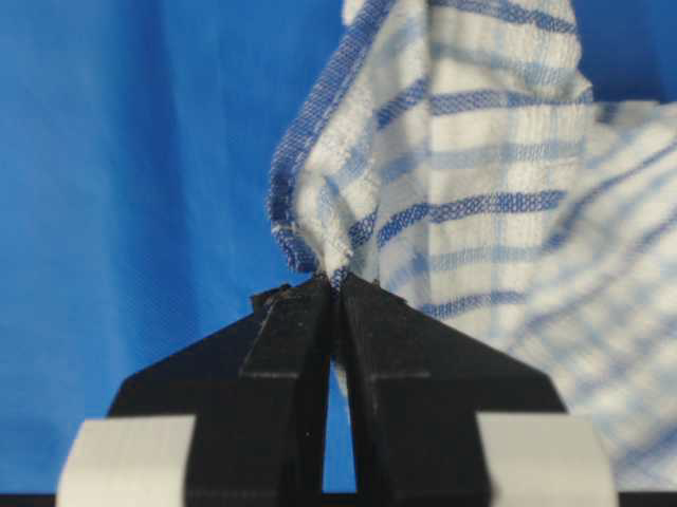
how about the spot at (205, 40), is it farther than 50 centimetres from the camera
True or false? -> false
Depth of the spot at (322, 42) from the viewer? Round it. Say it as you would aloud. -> twenty-five centimetres
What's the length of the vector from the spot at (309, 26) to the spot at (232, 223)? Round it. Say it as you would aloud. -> eight centimetres
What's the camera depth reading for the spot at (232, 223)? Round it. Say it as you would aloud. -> twenty-five centimetres
